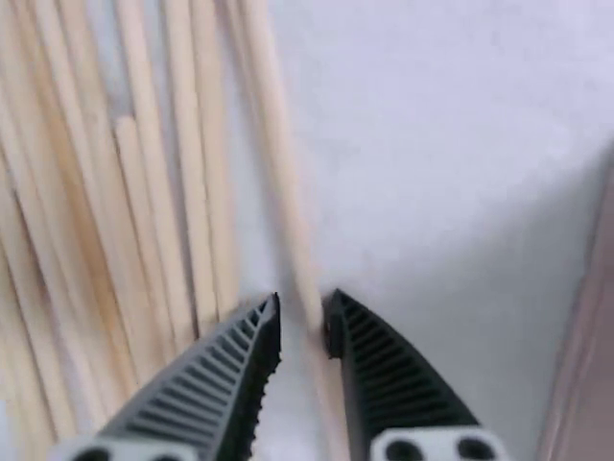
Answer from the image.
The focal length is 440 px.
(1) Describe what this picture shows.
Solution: A gripper with two dark ridged fingers is around a thin, light wooden stick on a pale surface, with more sticks lying to the left and a pinkish-brown object at the right edge.
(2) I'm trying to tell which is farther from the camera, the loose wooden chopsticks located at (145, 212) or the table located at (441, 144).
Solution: loose wooden chopsticks
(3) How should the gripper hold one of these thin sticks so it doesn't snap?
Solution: Gently, near its middle
